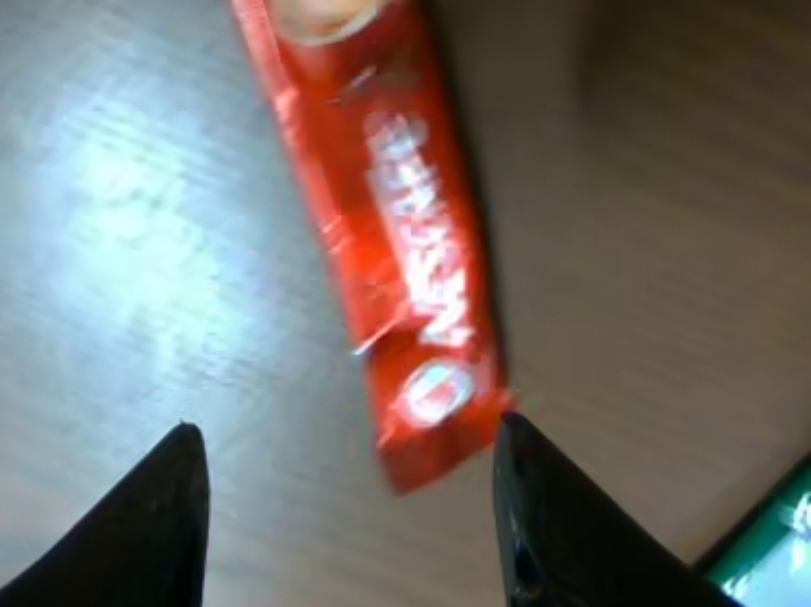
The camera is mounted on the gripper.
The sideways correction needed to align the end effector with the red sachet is 0.3 cm to the right.
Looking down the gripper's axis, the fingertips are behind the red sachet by 5.0 cm.
